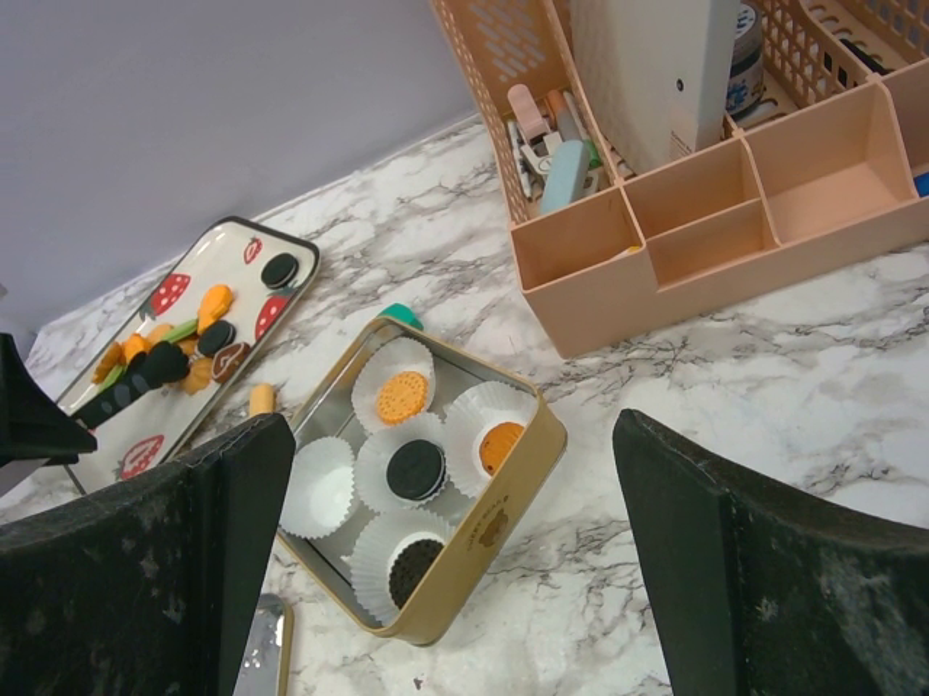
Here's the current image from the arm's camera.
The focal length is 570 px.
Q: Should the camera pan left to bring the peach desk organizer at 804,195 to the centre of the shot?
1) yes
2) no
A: 2) no
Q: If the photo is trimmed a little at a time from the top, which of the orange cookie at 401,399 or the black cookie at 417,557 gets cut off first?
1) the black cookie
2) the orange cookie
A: 2) the orange cookie
